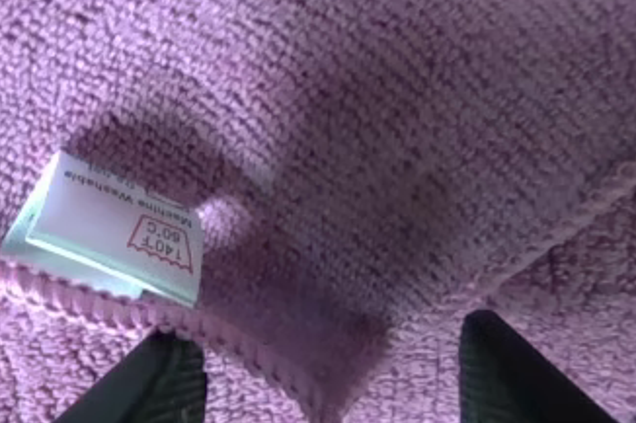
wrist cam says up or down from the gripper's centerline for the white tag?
Up.

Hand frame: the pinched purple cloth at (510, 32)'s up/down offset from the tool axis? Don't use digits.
Up: two inches.

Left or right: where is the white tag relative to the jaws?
Left.

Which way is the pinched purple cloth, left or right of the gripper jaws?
Right.

